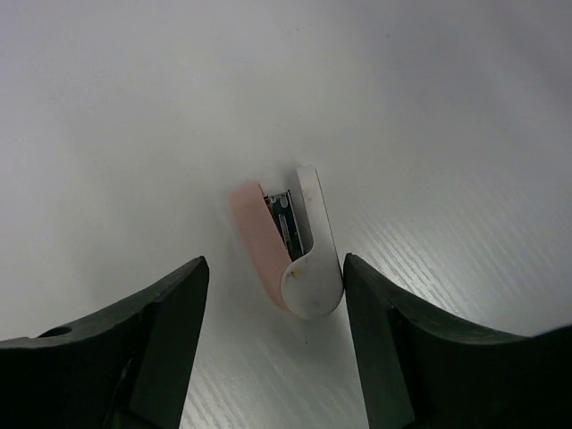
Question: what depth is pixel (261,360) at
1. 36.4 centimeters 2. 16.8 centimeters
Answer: 2. 16.8 centimeters

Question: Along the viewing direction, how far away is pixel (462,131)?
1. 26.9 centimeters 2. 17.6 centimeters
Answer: 2. 17.6 centimeters

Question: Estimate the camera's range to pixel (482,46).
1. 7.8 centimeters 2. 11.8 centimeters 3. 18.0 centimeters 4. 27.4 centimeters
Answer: 3. 18.0 centimeters

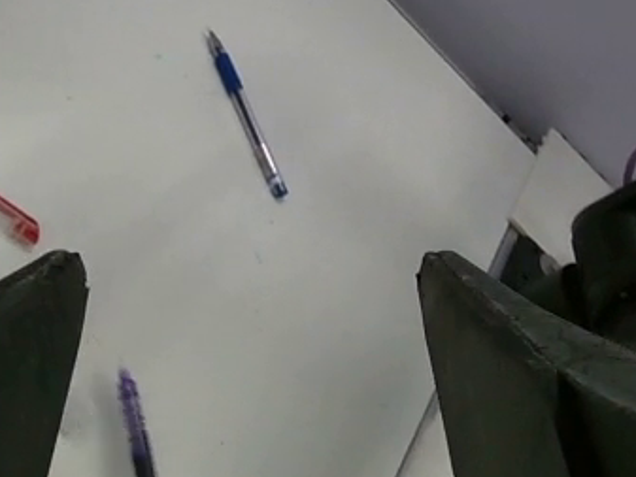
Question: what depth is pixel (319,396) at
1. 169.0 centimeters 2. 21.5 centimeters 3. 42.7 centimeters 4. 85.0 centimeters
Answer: 3. 42.7 centimeters

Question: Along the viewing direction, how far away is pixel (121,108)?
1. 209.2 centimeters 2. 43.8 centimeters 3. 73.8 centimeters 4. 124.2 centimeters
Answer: 2. 43.8 centimeters

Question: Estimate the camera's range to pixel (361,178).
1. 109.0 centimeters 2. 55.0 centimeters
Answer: 2. 55.0 centimeters

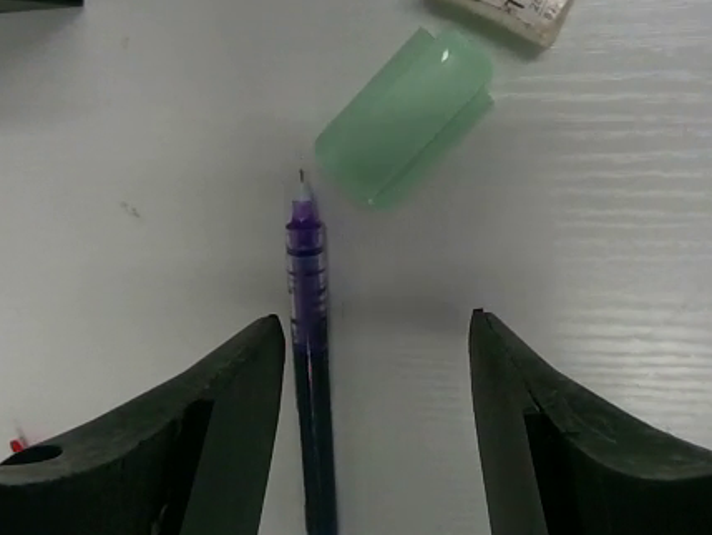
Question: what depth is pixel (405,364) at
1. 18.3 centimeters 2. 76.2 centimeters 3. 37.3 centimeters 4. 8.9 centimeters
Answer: 1. 18.3 centimeters

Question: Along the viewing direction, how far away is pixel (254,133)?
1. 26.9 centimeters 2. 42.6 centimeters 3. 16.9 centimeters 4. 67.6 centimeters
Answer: 3. 16.9 centimeters

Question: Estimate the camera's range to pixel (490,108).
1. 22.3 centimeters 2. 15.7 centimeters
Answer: 2. 15.7 centimeters

